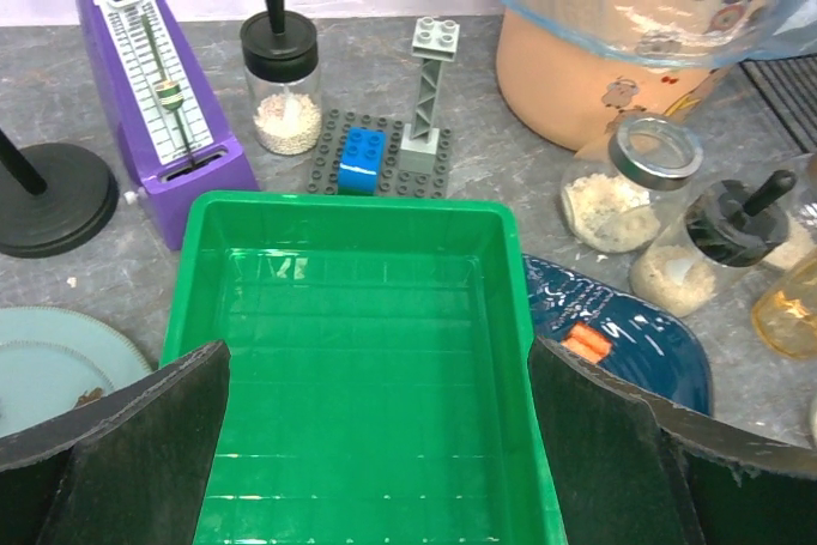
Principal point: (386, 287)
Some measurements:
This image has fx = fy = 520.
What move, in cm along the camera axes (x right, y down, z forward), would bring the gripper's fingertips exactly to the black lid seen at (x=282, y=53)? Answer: (-8.0, -20.4, 25.6)
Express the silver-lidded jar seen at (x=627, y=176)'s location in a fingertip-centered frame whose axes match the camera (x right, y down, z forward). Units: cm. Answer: (18.6, -10.5, 24.4)
